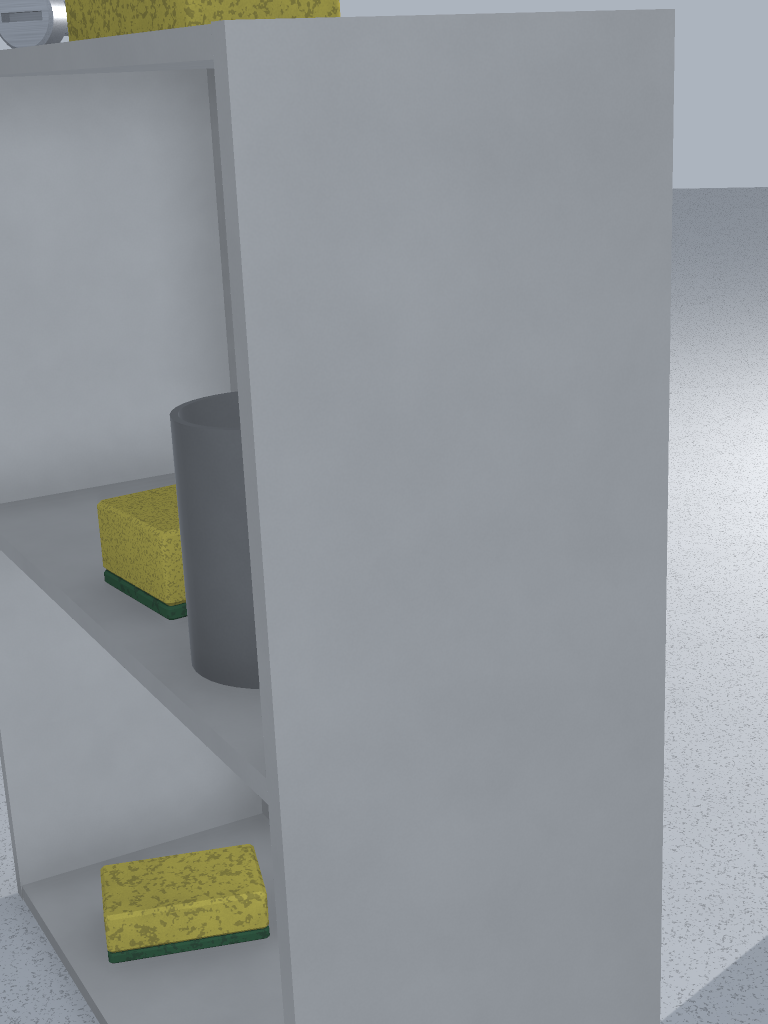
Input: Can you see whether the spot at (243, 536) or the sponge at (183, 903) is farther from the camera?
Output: The farther one is the sponge at (183, 903).
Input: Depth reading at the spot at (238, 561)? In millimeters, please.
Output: 527 millimetres.
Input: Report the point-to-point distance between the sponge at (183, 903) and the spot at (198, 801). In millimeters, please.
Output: Looks like 129 millimetres.
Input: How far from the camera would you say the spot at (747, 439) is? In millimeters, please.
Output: 1814 millimetres, roughly.
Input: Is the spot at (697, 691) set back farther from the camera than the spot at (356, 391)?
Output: Yes
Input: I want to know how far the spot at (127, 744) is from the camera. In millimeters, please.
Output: 870 millimetres.
